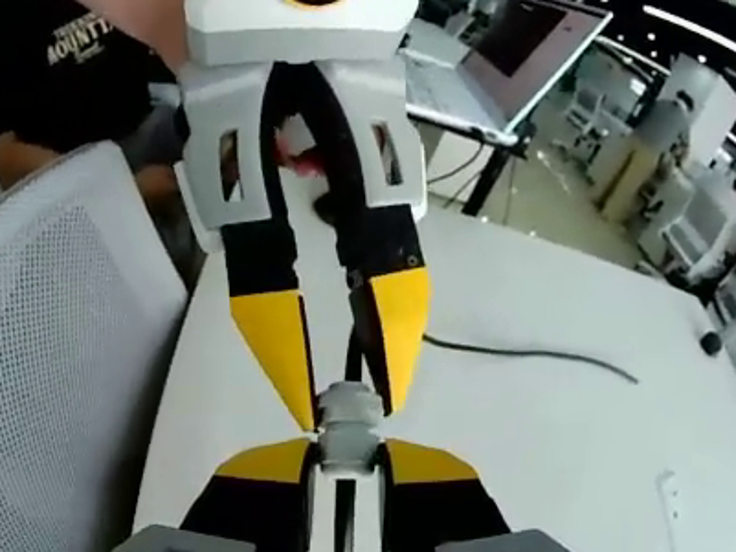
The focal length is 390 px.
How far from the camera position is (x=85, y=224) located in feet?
0.690

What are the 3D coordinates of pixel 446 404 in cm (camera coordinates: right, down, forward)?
(7.6, 12.1, 34.8)

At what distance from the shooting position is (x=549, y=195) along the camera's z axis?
2.831 meters

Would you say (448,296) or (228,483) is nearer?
(228,483)

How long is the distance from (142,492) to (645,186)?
3.703m

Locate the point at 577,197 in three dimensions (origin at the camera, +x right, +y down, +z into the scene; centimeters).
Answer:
(189.1, -67.2, 307.6)

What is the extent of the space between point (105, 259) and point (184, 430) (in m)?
0.139

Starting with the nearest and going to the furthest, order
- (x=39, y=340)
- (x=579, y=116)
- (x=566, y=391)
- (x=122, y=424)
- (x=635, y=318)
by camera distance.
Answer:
(x=39, y=340), (x=122, y=424), (x=566, y=391), (x=635, y=318), (x=579, y=116)

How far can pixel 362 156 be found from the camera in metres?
0.133

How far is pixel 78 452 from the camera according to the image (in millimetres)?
190

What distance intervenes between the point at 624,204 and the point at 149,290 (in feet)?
11.872

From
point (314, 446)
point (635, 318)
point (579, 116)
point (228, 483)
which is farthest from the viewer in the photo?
point (579, 116)

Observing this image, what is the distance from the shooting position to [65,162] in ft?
0.601

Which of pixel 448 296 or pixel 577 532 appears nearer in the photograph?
pixel 577 532

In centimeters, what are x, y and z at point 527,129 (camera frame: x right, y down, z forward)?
(28.7, -25.3, 61.0)

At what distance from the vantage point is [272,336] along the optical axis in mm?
120

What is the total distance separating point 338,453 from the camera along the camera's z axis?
0.343ft

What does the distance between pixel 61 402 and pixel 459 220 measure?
1.790 feet

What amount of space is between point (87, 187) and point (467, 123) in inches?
17.43

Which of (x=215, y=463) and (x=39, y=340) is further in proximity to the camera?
(x=215, y=463)

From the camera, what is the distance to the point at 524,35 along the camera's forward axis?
0.523 metres

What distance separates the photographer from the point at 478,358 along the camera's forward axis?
401 millimetres

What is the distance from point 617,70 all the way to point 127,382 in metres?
5.572
